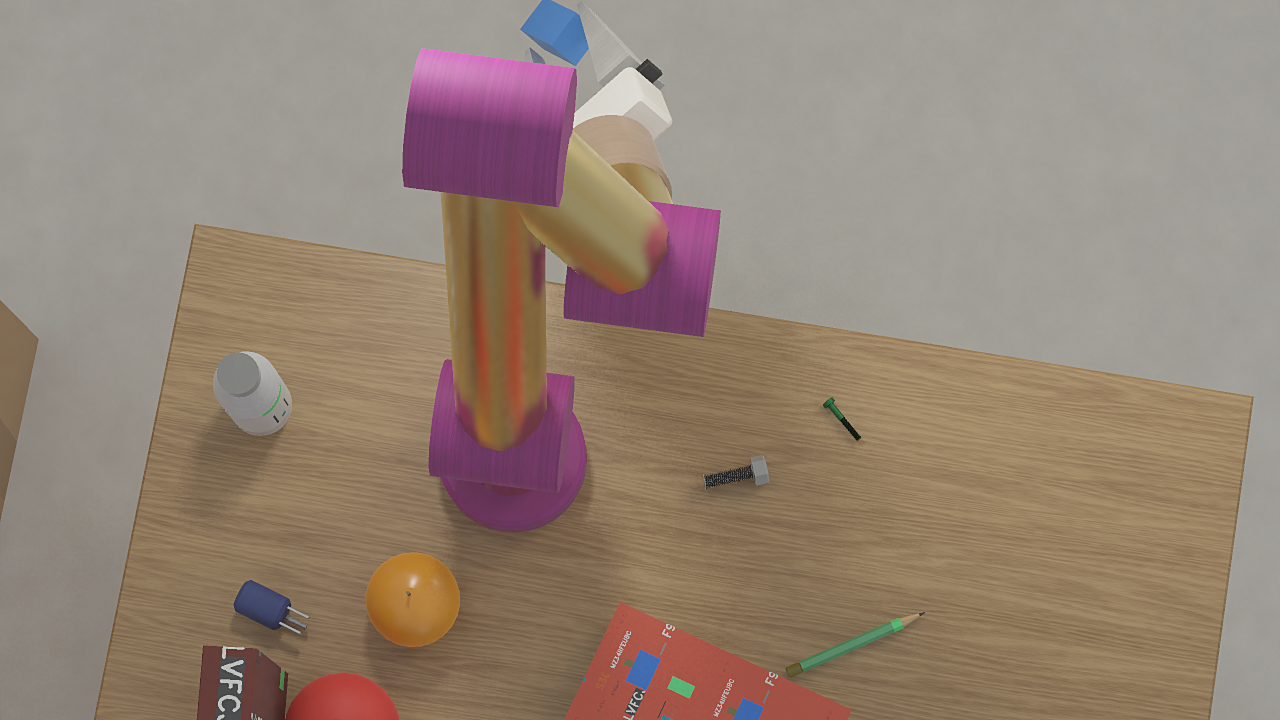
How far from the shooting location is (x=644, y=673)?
2303 mm

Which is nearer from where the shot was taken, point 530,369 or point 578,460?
point 530,369

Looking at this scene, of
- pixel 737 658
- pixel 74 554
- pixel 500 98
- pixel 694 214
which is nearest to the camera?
pixel 500 98

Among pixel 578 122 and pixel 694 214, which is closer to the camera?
pixel 694 214

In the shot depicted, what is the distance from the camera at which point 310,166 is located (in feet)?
10.278

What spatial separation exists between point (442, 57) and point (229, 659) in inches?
20.62

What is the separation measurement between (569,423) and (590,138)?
9.49 inches

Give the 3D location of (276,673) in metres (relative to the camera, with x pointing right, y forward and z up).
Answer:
(-0.260, 2.276, -0.224)

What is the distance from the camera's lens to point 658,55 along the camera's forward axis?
314.9 centimetres

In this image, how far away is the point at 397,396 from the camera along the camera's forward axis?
7.809 feet

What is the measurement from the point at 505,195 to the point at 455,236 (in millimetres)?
94

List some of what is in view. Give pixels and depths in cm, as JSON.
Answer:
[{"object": "block", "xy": [557, 31], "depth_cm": 224.3}, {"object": "charger", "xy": [266, 607], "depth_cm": 232.5}]

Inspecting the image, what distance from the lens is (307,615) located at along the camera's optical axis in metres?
2.349

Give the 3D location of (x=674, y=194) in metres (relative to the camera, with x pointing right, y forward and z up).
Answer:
(0.034, 3.121, 0.162)

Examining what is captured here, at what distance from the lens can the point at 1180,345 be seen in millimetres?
3083

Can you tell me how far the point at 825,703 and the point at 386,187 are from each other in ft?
3.300

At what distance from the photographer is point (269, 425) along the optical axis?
2.347 m

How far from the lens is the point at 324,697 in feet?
7.431
